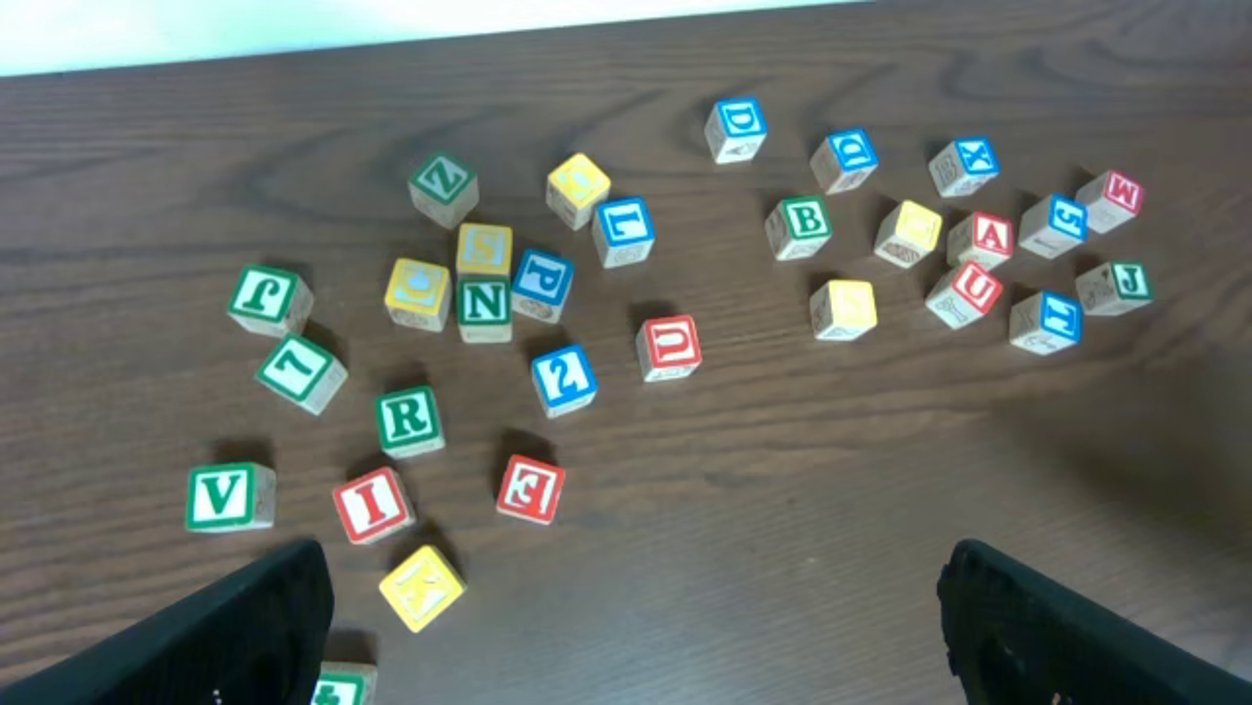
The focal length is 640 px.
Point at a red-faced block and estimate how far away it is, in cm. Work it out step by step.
Location: (372, 500)
Endpoints: (343, 520), (403, 492)
Apparent span = √((403 - 343)² + (520 - 492)²) = 66 px
True span ≈ 3.2 cm
Distance from the camera = focal length × true span / apparent span = 640 × 3.2 / 66 = 31.0 cm
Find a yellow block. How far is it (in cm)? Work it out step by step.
Location: (423, 586)
Endpoints: (396, 609), (447, 567)
Apparent span = √((447 - 396)² + (609 - 567)²) = 66 px
True span ≈ 3.0 cm
Distance from the camera = focal length × true span / apparent span = 640 × 3.0 / 66 = 29.1 cm
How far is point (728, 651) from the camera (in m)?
0.356
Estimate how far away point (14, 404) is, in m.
0.332
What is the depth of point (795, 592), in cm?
37.2
